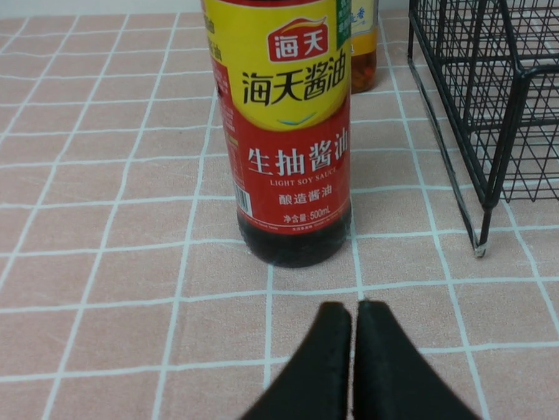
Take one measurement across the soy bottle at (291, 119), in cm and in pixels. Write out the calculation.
Actual size: about 5.6 cm
Opposite edges: (222, 119), (349, 119)
Apparent size = 349 - 222 = 127 px
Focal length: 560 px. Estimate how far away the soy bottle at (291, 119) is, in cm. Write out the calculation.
Depth = focal length * actual size / apparent size = 560 * 5.6 / 127 = 24.7 cm
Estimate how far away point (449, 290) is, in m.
0.298
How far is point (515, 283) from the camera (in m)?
0.302
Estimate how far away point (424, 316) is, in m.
0.286
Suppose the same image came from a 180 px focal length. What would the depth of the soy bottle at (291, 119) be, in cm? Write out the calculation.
Depth = focal length * actual size / apparent size = 180 * 5.6 / 127 = 7.9 cm
